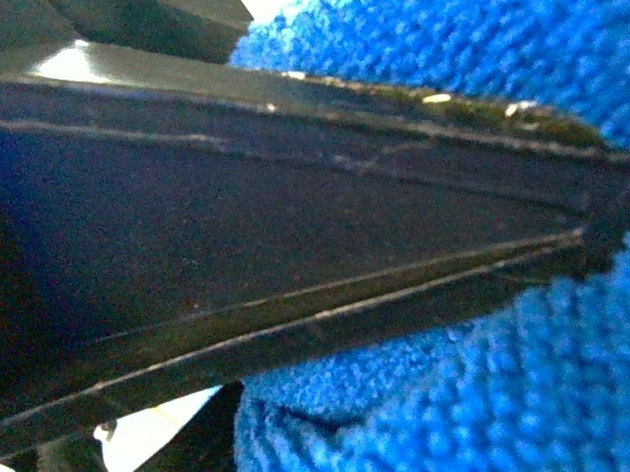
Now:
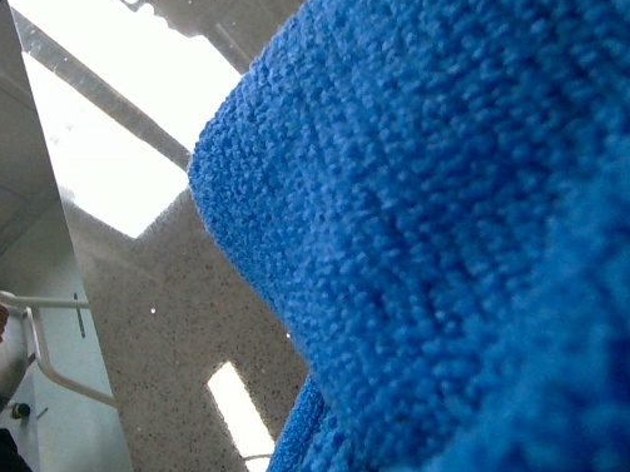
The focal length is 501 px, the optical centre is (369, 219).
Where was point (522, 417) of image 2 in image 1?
on the gripper
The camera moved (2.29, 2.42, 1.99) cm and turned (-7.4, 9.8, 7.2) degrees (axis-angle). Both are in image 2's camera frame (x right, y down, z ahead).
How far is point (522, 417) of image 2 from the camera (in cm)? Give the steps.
Match in image 1: it moves with the camera, so can't triangulate
Depth by eye ≈ 5.0 cm
